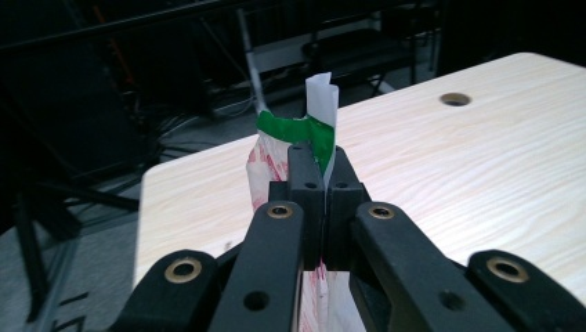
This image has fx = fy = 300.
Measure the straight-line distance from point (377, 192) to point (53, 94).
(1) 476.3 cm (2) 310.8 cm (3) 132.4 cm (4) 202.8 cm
(3) 132.4 cm
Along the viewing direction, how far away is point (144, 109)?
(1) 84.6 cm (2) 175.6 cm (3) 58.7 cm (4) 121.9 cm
(2) 175.6 cm
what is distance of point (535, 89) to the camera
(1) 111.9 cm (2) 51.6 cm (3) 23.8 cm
(2) 51.6 cm
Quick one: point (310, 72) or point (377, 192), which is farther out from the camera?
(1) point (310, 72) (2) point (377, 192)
(1) point (310, 72)
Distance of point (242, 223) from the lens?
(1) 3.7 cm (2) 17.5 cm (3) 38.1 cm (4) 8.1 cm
(3) 38.1 cm
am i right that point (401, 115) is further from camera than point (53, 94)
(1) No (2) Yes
(1) No
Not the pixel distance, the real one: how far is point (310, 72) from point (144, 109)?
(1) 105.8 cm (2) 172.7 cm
(1) 105.8 cm
